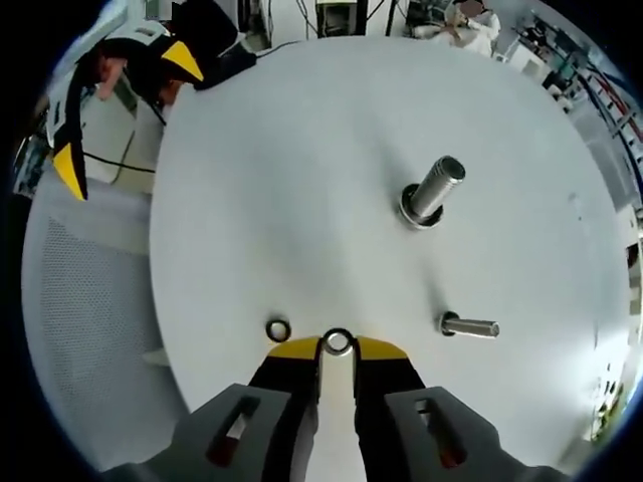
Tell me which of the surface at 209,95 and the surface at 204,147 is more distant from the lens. The surface at 209,95.
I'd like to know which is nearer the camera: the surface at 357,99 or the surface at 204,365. The surface at 204,365.
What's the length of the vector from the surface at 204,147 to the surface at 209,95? Approximately 121 millimetres.
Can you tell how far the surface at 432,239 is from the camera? Approximately 154 millimetres.
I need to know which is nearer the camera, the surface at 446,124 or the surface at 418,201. The surface at 418,201.
